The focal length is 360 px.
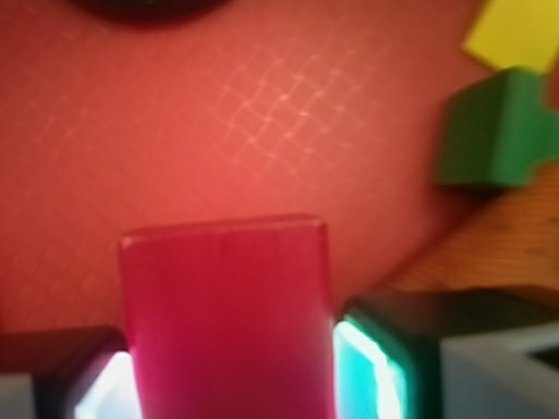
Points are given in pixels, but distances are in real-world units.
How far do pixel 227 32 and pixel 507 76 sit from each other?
79mm

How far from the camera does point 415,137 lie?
119mm

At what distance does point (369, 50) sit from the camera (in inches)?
4.60

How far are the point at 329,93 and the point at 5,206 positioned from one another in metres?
0.110

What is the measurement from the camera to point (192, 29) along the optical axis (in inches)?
4.33

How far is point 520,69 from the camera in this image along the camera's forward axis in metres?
0.091

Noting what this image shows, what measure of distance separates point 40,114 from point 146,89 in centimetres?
3.5

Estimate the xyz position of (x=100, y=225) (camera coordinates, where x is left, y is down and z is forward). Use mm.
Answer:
(56, 5, 108)

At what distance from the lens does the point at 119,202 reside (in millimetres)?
109

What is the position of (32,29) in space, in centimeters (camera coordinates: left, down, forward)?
(7.9, -5.9, 10.4)

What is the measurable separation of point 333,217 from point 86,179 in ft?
0.260

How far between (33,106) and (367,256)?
11.7 cm

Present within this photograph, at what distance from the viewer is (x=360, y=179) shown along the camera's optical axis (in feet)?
0.385

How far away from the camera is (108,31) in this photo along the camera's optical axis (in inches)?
4.21

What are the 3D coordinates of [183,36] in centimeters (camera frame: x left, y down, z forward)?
(3.0, -5.4, 11.0)

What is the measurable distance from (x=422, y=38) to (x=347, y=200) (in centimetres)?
5.7

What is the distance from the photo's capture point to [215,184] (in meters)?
0.112

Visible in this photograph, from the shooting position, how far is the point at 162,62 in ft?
0.359
